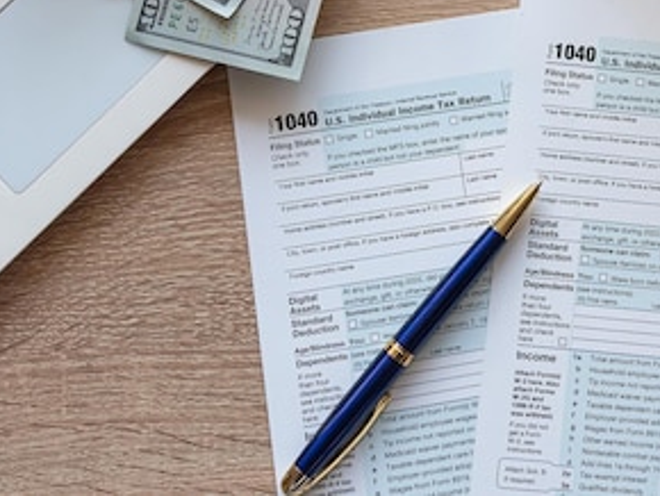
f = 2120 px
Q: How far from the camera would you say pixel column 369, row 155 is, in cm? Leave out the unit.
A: 79.3
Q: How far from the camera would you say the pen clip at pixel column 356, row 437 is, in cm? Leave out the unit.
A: 77.8
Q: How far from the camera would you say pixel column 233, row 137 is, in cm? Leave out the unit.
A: 78.9
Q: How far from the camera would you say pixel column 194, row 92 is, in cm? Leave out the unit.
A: 78.9
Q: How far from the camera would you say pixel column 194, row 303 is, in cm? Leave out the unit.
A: 78.5
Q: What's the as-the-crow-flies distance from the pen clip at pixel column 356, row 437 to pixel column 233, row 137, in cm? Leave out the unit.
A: 12.0
